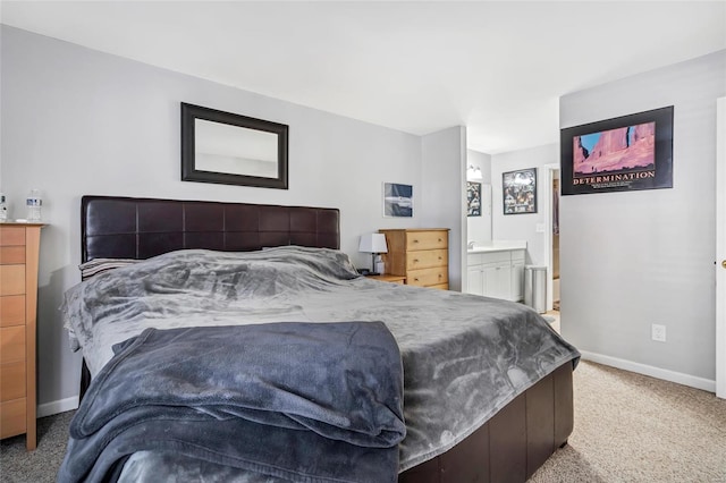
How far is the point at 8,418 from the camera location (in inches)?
72.1

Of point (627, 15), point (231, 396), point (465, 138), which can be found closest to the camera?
point (231, 396)

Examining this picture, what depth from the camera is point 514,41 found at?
2289mm

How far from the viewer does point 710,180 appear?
247cm

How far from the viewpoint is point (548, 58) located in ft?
8.28

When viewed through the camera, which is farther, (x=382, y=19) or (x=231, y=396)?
(x=382, y=19)

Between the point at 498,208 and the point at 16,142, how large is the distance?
5.52 meters

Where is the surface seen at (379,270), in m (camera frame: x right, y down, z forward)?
(0.18, 0.32, 3.80)

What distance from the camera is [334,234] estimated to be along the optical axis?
347 centimetres

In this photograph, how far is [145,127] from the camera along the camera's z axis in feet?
8.37

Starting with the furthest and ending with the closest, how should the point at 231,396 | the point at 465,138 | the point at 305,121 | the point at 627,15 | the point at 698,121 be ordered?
the point at 465,138
the point at 305,121
the point at 698,121
the point at 627,15
the point at 231,396

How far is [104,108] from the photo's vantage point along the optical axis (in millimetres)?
2400

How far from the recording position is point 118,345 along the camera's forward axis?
3.53 ft

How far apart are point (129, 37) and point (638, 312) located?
4243mm

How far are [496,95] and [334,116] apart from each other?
1.59 m

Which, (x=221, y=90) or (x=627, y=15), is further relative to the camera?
(x=221, y=90)

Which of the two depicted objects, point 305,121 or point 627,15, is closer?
point 627,15

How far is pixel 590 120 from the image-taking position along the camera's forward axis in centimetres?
307

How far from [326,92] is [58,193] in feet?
6.92

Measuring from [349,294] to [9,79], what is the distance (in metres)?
2.47

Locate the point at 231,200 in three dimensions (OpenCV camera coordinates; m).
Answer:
(-1.11, -0.35, 2.95)

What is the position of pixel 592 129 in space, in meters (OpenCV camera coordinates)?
(2.01, -0.98, 3.04)

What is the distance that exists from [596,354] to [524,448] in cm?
208
